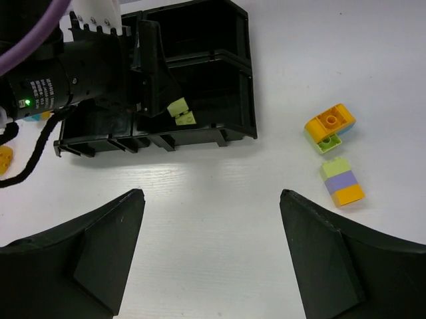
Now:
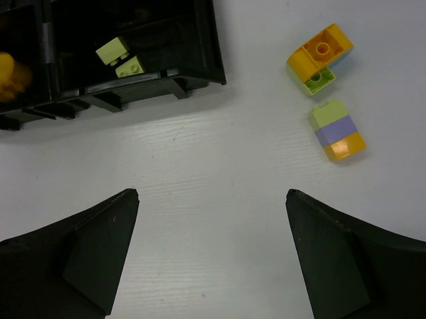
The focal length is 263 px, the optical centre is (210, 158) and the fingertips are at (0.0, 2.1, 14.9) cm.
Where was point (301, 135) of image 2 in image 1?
[313, 184]
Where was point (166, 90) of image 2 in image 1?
[212, 138]
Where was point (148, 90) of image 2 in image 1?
[198, 136]
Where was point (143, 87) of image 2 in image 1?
[195, 134]
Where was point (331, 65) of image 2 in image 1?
[338, 132]
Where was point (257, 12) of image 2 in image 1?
[284, 90]
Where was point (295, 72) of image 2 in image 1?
[310, 135]
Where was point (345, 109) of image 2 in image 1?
[348, 165]
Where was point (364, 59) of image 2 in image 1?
[366, 131]
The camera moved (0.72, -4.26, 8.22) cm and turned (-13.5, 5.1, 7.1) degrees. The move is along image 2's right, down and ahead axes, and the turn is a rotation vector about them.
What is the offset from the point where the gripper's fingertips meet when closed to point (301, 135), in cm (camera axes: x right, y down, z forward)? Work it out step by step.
In image 1: (313, 184)
Lens distortion: small
Corrected for the turn = (313, 184) rotated by (13.5, -5.1, -7.1) degrees = (286, 111)
Shift in y = 111 − 135 = -24 px
Pixels from centre = 111 − 158 = -47 px
Depth = (focal length × move down − pixels from centre × move ahead) ÷ shift = (263 × (-4.26) − (-47) × 8.22) ÷ (-24) = (-1120.38 − (-386.34)) ÷ (-24) = -734.04 ÷ (-24) = 30.6 cm
Right of the camera = (x − centre x) × depth ÷ focal length = (301 − 210) × 30.6 ÷ 263 = 10.6 cm
Down from the camera = (y − centre y) × depth ÷ focal length = (135 − 158) × 30.6 ÷ 263 = -2.7 cm
Offset = (right, down, depth) − fingertips = (10.6, -2.7, 30.6) − (0.0, 2.1, 14.9) = (10.6, -4.8, 15.7) cm
Would the fingertips close on that exact spot? no
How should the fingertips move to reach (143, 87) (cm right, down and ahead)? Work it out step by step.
In image 1: (195, 134)
Lens distortion: small
Corrected for the turn = (195, 134) rotated by (13.5, -5.1, -7.1) degrees = (163, 72)
Shift in x = 163 − 143 = 20 px
Pixels from centre = 163 − 210 = -47 px
Depth = (focal length × move right − pixels from centre × move ahead) ÷ shift = (263 × 0.72 − (-47) × 8.22) ÷ 20 = (189.36 − (-386.34)) ÷ 20 = 575.7 ÷ 20 = 28.8 cm
Right of the camera = (x − centre x) × depth ÷ focal length = (143 − 210) × 28.8 ÷ 263 = -7.3 cm
Down from the camera = (y − centre y) × depth ÷ focal length = (87 − 158) × 28.8 ÷ 263 = -7.8 cm
Offset = (right, down, depth) − fingertips = (-7.3, -7.8, 28.8) − (0.0, 2.1, 14.9) = (-7.3, -9.9, 13.9) cm
Would the fingertips close on that exact spot? no
